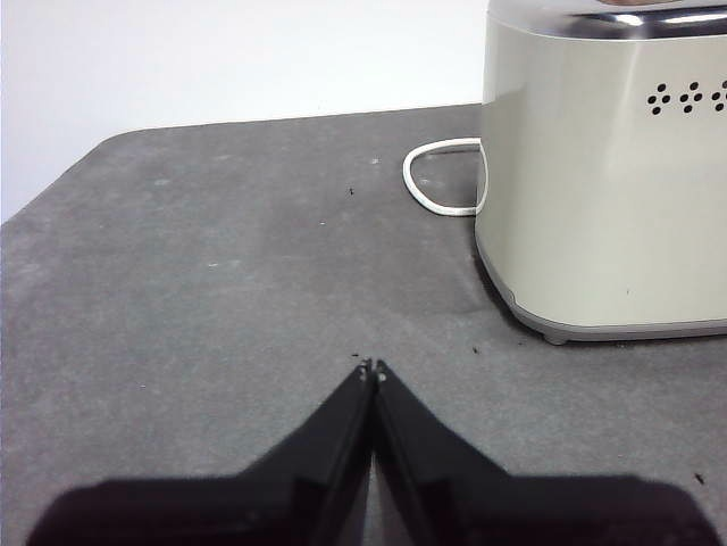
Input: pixel (456,363) vs pixel (476,159), which is further away
Output: pixel (476,159)
Input: Along the viewing direction, how far away is pixel (86,156), in cm? Round it.
Output: 68 cm
Input: Pixel (596,92) nearer to the lens than pixel (175,320)?
Output: yes
